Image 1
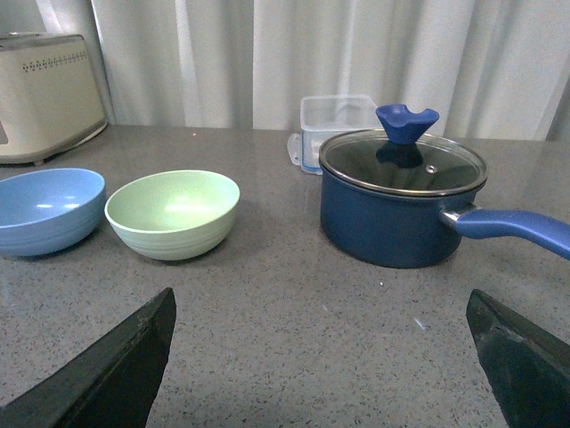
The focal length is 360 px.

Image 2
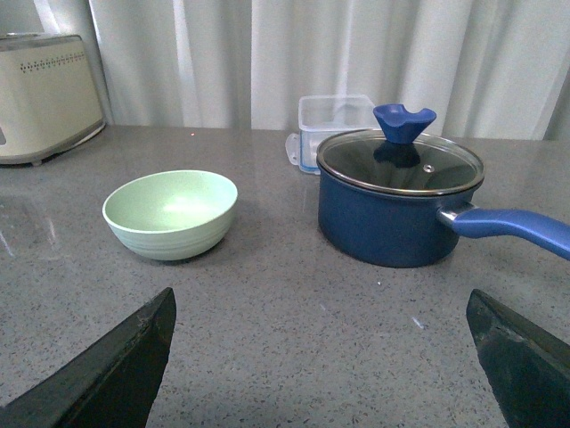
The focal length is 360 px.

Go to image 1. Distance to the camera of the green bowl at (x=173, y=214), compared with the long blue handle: farther.
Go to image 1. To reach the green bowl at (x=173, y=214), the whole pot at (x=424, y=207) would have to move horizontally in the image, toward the left.
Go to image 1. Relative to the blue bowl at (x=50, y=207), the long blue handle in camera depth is closer.
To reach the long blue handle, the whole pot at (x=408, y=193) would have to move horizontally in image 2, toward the right.
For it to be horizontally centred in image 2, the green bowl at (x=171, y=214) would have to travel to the right.
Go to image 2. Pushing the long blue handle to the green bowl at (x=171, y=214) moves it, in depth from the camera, farther
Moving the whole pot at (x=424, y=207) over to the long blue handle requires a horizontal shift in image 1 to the right.
